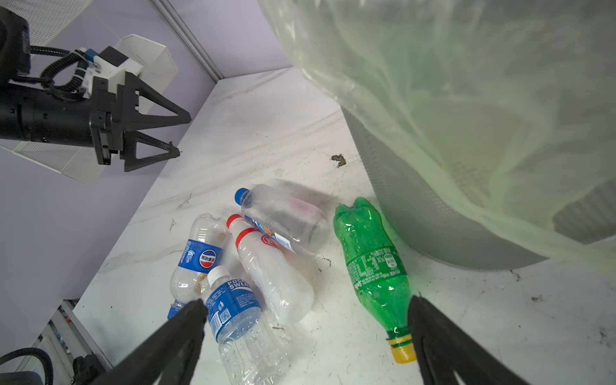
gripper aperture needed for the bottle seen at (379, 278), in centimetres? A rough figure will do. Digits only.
6
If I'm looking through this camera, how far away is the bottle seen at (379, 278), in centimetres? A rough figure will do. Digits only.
22
